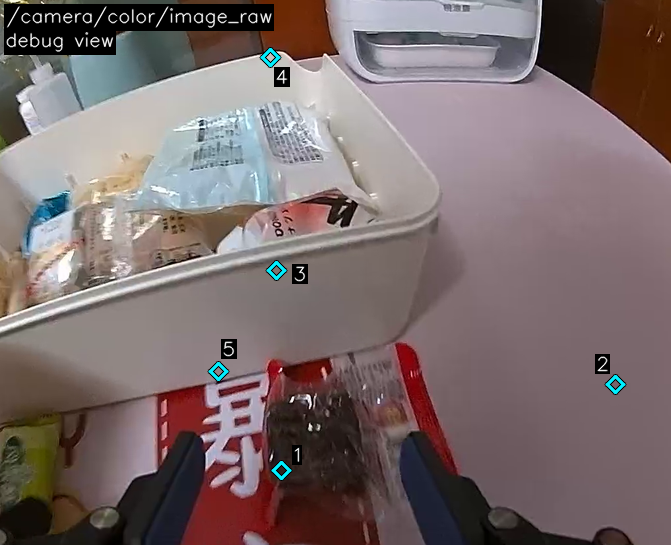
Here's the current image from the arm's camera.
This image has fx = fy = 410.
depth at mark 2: 6.9 inches.
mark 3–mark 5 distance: 2.9 inches.
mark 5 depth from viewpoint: 7.2 inches.
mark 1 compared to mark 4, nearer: Mark 1.
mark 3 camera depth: 5.4 inches.
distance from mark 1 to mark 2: 7.1 inches.
